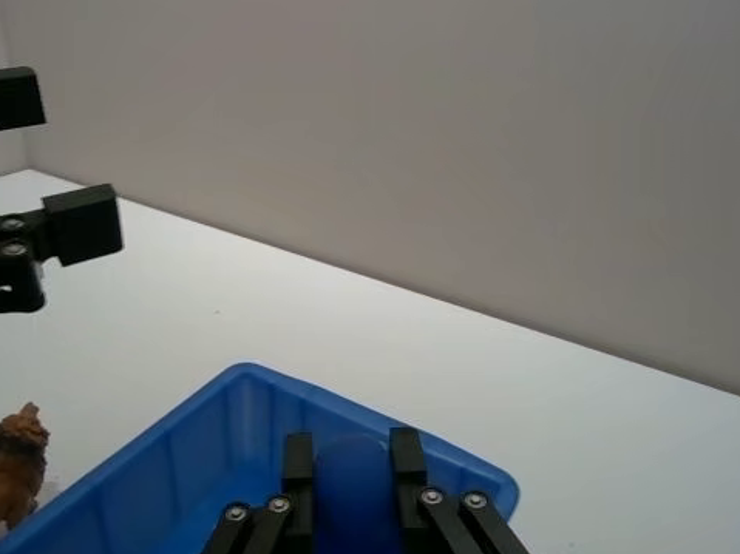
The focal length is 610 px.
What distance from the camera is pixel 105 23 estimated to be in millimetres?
664

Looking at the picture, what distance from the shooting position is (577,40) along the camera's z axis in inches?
18.00

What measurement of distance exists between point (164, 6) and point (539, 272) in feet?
1.504

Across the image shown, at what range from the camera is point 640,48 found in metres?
0.440

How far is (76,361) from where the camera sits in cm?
46.8

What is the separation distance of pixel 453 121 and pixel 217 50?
0.258 m

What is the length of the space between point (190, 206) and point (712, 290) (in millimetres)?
539

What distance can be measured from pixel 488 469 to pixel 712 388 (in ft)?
0.947

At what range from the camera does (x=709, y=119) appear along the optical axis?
0.438 meters

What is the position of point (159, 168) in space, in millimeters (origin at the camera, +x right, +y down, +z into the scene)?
(-251, -129, 716)

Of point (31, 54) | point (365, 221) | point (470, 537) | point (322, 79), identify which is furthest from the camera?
point (31, 54)

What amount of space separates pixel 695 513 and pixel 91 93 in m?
0.736

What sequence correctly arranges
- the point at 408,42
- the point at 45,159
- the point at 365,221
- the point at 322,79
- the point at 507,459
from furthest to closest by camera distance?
the point at 45,159 > the point at 365,221 > the point at 322,79 > the point at 408,42 > the point at 507,459

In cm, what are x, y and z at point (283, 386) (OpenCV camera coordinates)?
(-5.0, 6.3, 34.8)

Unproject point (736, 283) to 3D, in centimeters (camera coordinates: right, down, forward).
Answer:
(27.5, 0.5, 47.0)

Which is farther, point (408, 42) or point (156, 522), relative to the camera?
point (408, 42)

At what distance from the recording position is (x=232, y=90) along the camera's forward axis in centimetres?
61.9

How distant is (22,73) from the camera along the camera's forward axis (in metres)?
0.199

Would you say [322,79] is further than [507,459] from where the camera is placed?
Yes

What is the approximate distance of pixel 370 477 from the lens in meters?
0.153

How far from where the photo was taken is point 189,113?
2.163 ft

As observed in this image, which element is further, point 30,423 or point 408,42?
point 408,42

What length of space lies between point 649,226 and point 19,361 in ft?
1.660
